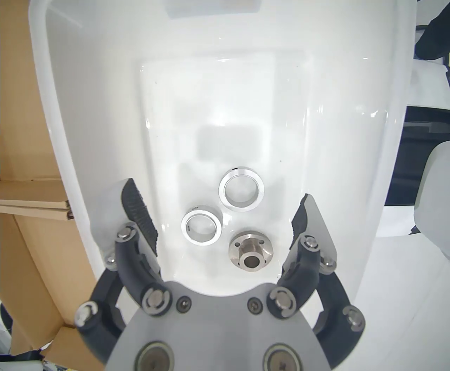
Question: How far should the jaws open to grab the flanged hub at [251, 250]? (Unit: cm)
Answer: 5.6 cm.

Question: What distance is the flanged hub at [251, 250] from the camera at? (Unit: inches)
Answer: 7.7 in.

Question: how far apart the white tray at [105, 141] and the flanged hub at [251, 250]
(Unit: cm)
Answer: 20.7 cm.

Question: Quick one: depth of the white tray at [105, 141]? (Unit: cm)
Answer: 18.2 cm.

